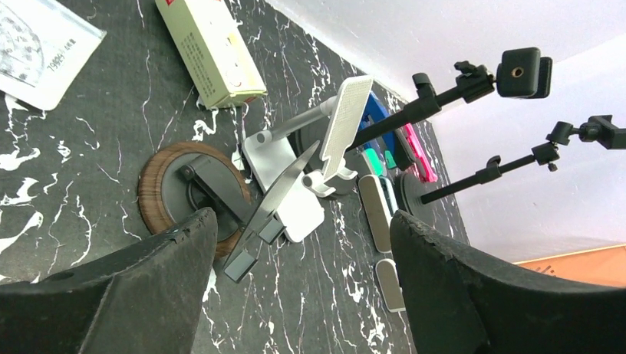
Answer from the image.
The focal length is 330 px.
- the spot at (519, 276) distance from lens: 2.9 inches
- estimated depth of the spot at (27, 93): 7.3 inches
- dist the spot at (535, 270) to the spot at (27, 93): 34.0 inches
